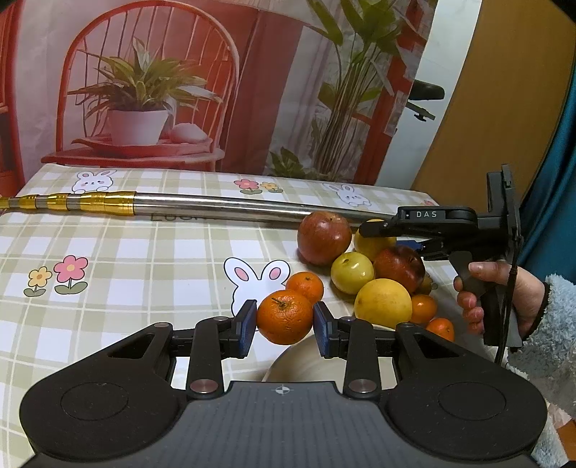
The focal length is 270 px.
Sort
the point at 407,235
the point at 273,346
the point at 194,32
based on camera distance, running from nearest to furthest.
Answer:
1. the point at 273,346
2. the point at 407,235
3. the point at 194,32

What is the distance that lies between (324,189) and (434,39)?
109.1 centimetres

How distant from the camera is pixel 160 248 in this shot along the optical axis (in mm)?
276

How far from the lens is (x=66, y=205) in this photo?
0.859 feet

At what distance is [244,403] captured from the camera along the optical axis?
0.05 meters

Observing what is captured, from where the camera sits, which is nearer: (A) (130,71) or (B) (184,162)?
(A) (130,71)

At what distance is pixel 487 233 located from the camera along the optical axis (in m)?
0.21

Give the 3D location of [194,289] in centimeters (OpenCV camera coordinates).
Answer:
(-8.5, 4.5, 24.9)

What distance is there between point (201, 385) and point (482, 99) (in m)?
0.80

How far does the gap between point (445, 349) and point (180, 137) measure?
0.63 metres

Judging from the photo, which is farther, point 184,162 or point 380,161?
point 380,161

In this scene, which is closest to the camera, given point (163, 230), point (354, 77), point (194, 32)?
point (163, 230)

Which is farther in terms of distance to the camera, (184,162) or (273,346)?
(184,162)

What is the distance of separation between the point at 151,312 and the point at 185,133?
0.48 metres

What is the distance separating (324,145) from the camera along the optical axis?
70.1 cm

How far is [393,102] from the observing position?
672mm

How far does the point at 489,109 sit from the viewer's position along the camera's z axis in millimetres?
476

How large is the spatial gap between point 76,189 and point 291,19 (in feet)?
1.79

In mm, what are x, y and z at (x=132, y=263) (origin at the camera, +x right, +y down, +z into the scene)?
(-156, 21, 248)

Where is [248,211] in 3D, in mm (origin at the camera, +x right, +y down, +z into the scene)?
(-44, -40, 343)

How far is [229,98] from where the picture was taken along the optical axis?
1.765ft

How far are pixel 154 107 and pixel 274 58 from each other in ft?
0.94

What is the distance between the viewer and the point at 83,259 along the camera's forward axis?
22.9cm
